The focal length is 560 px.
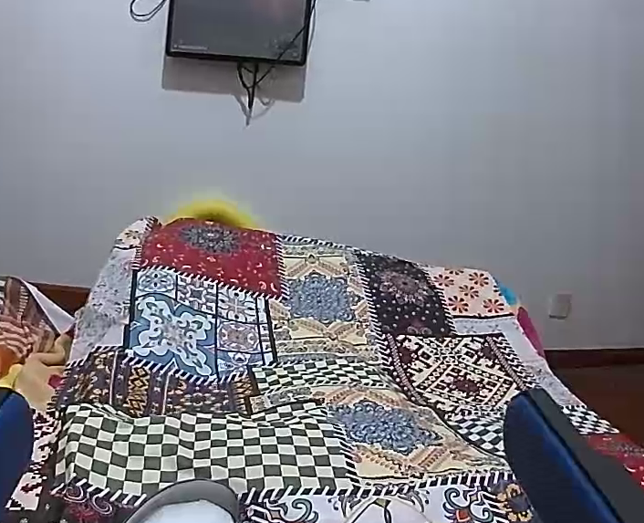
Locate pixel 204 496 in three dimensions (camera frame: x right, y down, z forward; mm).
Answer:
(-86, 181, 397)

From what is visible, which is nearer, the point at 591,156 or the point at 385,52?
the point at 385,52

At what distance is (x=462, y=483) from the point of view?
45.2 cm

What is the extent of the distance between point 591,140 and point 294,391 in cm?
156.2

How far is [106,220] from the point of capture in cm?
163.5

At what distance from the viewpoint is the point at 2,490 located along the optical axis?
89 millimetres

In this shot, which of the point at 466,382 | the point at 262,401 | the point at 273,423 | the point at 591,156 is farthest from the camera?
the point at 591,156

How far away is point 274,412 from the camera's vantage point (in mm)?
597

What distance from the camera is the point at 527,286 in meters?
1.891

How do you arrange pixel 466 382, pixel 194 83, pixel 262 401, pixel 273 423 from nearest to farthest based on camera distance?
1. pixel 273 423
2. pixel 262 401
3. pixel 466 382
4. pixel 194 83

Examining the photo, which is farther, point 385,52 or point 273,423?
point 385,52

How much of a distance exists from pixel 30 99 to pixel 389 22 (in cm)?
110.7

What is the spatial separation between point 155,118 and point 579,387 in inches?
68.24

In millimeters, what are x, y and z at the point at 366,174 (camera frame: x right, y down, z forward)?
(136, -262, 1691)

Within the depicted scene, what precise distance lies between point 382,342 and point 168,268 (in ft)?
1.146

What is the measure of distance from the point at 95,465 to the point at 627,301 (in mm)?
2098

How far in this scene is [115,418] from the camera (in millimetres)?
480

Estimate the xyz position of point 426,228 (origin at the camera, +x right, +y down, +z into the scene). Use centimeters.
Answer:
(33.5, -10.3, 177.3)

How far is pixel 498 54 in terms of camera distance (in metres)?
1.615

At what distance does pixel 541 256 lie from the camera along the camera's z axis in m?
1.861

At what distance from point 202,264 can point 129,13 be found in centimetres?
97.8

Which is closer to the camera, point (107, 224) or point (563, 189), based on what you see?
point (107, 224)

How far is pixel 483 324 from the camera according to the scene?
3.110 ft
